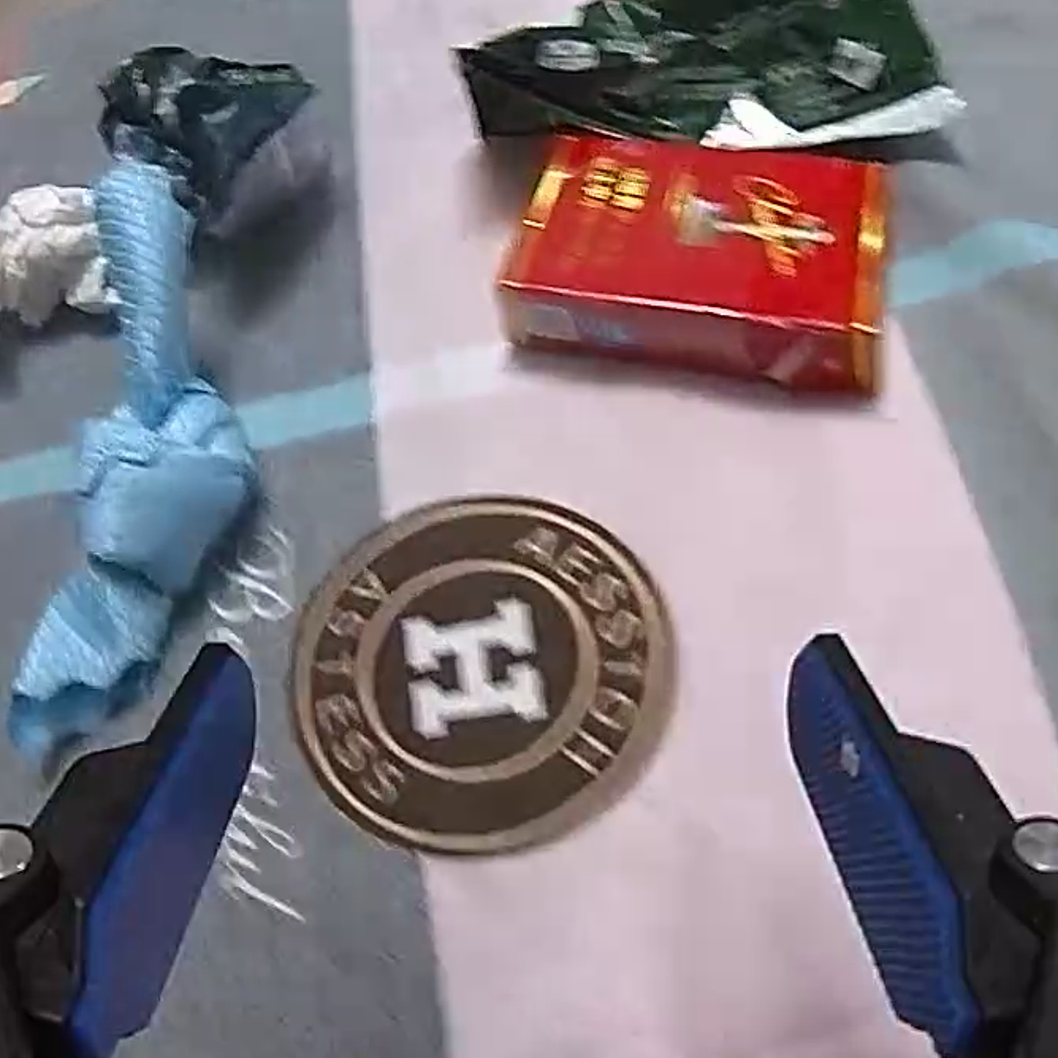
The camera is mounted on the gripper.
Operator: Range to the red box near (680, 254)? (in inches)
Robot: Its depth is about 8.8 inches.
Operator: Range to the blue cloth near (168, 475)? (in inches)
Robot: Its depth is about 8.0 inches.
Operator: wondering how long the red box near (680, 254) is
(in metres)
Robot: I make the red box near (680, 254) about 0.087 metres.
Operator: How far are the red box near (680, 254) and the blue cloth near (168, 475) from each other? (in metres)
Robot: Somewhere around 0.126 metres.
